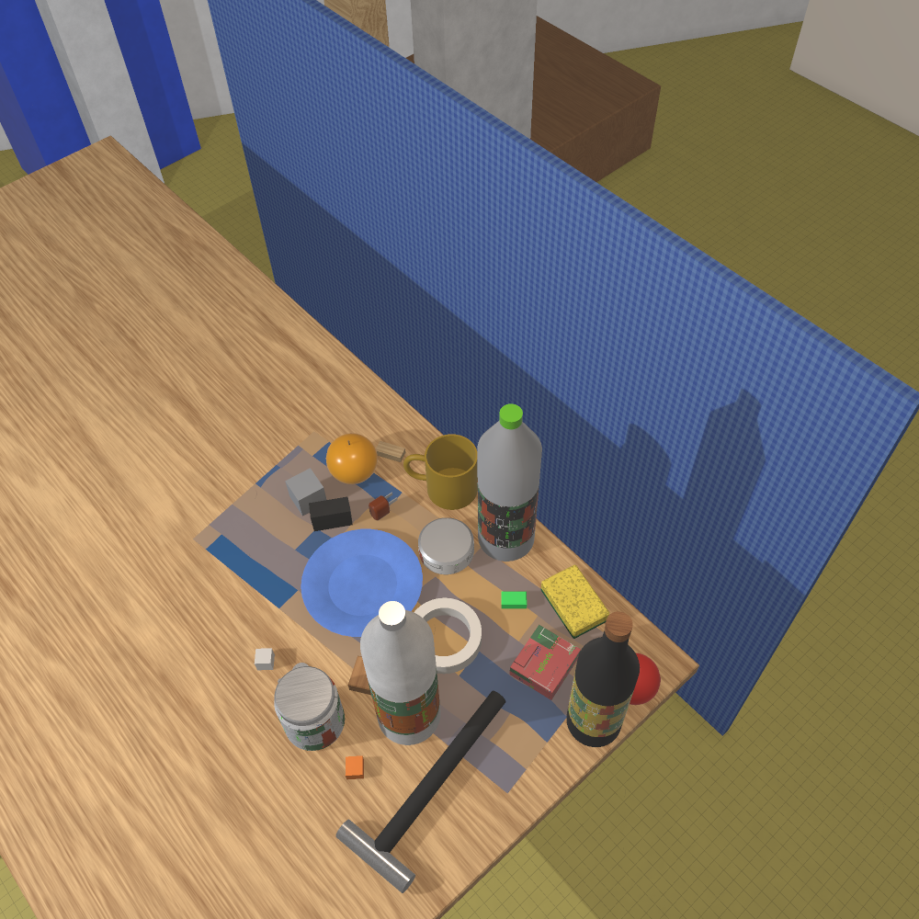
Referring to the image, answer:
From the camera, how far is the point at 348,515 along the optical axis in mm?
1488

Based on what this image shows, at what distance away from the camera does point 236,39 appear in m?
2.079

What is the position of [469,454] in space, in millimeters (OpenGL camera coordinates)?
(15, 8, -1518)

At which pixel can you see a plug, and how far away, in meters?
(380, 506), 1.492 meters

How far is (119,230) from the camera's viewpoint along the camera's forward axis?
192.9cm

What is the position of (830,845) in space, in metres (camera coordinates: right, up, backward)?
(0.786, -0.819, -2.032)

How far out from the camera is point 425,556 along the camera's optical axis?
144.0 centimetres

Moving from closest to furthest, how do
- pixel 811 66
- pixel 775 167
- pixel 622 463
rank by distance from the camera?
1. pixel 622 463
2. pixel 775 167
3. pixel 811 66

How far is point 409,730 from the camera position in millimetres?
1260

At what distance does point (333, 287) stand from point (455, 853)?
157.8 cm

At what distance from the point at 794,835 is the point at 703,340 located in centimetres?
120.1

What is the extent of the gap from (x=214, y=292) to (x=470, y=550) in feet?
2.498

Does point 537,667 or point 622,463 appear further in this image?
point 622,463

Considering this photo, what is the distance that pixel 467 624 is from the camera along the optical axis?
139.9cm

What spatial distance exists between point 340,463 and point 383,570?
0.598 ft

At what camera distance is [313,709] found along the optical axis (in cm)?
123.0

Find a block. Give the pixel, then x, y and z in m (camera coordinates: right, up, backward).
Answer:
(354, 767), at (-0.140, -0.410, -1.274)

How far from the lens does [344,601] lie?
1431mm

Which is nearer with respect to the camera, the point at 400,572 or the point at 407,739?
the point at 407,739
